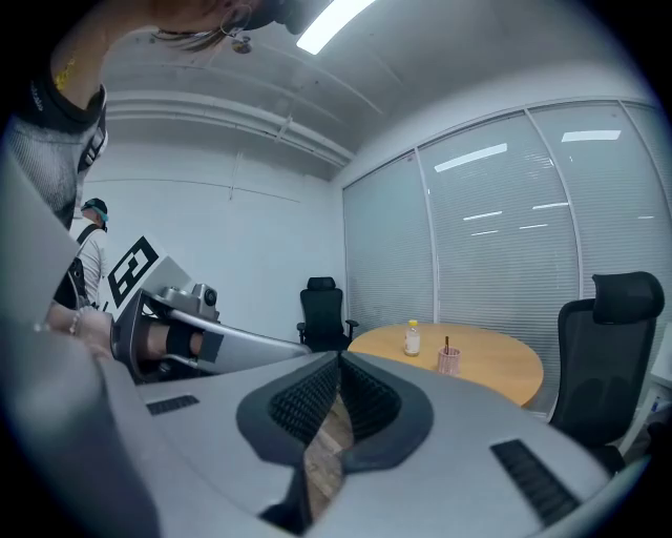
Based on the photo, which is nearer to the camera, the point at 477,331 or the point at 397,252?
the point at 477,331

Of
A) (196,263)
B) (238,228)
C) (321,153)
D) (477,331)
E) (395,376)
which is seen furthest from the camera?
(321,153)

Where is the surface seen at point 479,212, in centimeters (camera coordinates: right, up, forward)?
(107.2, 43.3, 92.2)

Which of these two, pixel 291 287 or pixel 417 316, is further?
pixel 291 287

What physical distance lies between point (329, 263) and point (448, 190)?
163.6 centimetres

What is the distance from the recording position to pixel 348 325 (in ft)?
6.79

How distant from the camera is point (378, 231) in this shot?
1678 millimetres

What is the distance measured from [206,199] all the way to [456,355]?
2276mm

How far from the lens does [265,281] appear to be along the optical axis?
5.518ft

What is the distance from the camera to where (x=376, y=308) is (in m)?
1.71

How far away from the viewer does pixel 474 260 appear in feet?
3.21

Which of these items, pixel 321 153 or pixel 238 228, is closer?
pixel 238 228

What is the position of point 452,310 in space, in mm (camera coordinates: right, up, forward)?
(929, -327, 1103)

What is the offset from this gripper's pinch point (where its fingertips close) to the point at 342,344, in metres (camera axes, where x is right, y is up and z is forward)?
(0.068, -0.750, 1.523)

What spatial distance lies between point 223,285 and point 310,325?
1063 millimetres

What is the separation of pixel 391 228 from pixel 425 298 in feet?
2.52

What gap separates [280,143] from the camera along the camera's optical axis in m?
1.83

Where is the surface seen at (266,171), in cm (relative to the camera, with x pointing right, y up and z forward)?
(-89.4, 123.9, 171.5)

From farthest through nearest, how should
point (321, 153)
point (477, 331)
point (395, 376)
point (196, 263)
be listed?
point (321, 153), point (196, 263), point (477, 331), point (395, 376)

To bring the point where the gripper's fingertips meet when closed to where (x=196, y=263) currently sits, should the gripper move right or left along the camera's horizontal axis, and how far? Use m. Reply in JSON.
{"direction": "left", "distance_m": 1.387}

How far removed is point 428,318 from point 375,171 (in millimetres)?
1682

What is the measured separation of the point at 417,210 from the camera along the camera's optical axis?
1.32 meters

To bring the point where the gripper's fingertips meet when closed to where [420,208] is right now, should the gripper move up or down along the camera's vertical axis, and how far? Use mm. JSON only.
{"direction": "up", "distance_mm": 616}

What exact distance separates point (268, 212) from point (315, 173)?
1008 mm

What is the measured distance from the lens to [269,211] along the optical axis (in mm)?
1741

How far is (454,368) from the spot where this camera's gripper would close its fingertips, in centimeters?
63.9

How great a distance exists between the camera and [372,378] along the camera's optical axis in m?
0.07
